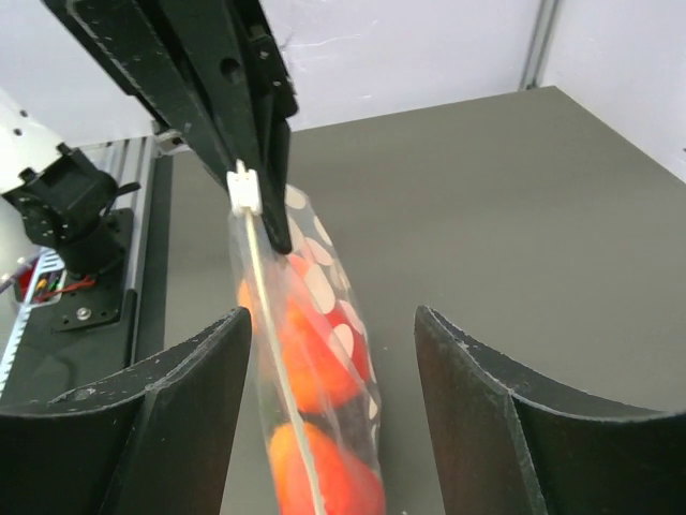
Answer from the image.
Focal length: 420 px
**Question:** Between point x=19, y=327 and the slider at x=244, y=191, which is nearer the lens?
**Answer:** slider at x=244, y=191

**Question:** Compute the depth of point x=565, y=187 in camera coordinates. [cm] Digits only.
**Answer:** 58.2

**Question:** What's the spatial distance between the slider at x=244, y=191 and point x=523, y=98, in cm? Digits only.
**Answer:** 75.7

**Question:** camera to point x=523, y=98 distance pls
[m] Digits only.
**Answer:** 0.756

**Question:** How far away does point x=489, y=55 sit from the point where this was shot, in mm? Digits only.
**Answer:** 780

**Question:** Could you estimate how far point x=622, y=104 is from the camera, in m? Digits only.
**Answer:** 0.647

